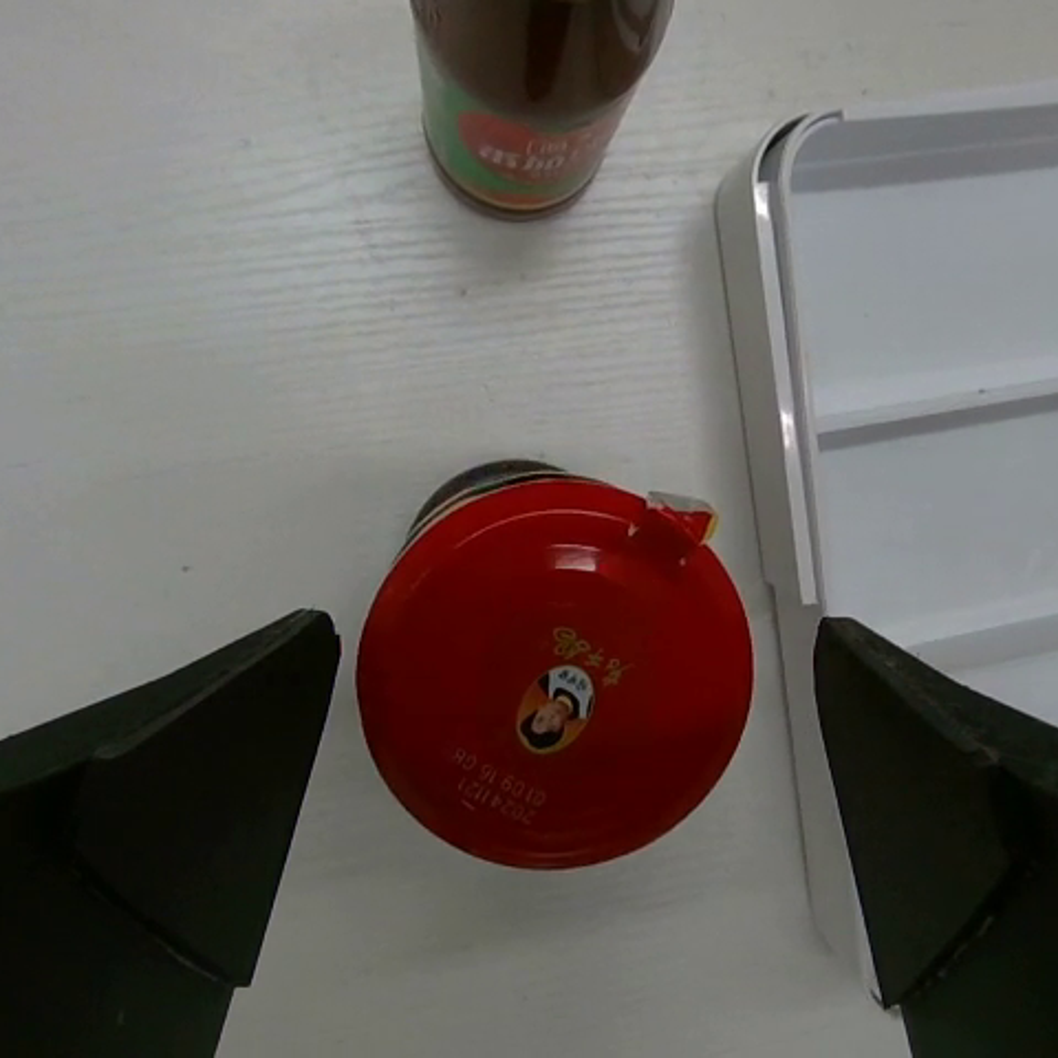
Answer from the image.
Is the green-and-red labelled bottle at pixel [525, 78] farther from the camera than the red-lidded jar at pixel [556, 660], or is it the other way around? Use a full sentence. For the green-and-red labelled bottle at pixel [525, 78] versus the red-lidded jar at pixel [556, 660], the deeper object is the green-and-red labelled bottle.
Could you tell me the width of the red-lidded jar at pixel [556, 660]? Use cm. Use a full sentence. The red-lidded jar at pixel [556, 660] is approximately 6.4cm in width.
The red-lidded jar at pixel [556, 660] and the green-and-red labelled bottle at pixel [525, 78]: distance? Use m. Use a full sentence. Measured point to point, the red-lidded jar at pixel [556, 660] and the green-and-red labelled bottle at pixel [525, 78] are 0.110m apart.
